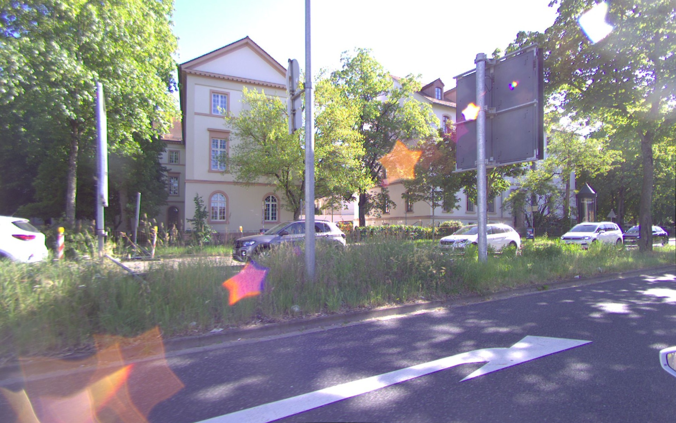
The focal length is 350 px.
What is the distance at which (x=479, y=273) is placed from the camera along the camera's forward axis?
7064mm

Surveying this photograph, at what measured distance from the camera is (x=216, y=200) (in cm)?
2675

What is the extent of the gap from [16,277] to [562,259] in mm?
11099

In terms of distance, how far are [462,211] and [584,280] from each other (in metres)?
31.1

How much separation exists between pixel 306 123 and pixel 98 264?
389 centimetres

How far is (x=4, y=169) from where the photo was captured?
96.8ft

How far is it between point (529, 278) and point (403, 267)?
10.7 ft

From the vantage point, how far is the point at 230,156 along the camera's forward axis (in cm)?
2345

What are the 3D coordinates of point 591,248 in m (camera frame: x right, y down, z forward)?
(8.33, 1.10, 11.52)

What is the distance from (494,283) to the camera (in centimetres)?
664

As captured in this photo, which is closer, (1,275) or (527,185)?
(1,275)

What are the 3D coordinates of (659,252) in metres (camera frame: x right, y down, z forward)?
(11.25, 1.32, 12.23)

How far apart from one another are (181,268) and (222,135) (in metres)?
24.0

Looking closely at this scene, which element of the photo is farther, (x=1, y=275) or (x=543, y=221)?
(x=543, y=221)

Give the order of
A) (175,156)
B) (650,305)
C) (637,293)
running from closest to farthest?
(650,305), (637,293), (175,156)

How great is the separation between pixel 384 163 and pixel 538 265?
3196 centimetres

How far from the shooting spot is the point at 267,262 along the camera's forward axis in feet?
18.8

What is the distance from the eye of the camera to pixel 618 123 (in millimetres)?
13321

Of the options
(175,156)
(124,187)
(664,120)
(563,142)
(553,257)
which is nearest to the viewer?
(553,257)

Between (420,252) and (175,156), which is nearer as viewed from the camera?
(420,252)

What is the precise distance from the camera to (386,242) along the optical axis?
278 inches

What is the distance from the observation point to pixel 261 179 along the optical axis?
91.9 feet

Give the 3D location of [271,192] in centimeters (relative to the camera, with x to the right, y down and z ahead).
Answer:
(-563, -169, 2844)
